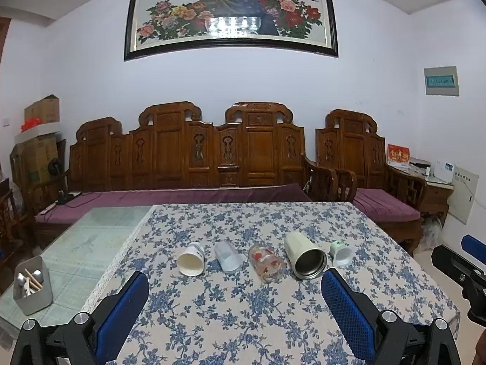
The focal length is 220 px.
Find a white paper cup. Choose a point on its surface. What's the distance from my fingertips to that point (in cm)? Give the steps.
Where the fingertips would meet: pixel (235, 267), depth ≈ 13.1 cm
White paper cup: pixel (192, 258), depth ≈ 53.2 cm
Forward = object depth − fingertip depth = 53.2 − 13.1 = 40.1 cm
Right of the fingertips ≈ -11.0 cm
Down from the fingertips ≈ 8.5 cm
Total distance = √(forward² + right² + down²) = √(40.1² + (-11.0)² + 8.5²) = 42.4 cm
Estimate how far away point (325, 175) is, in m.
1.17
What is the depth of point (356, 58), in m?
1.32
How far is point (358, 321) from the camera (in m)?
0.07
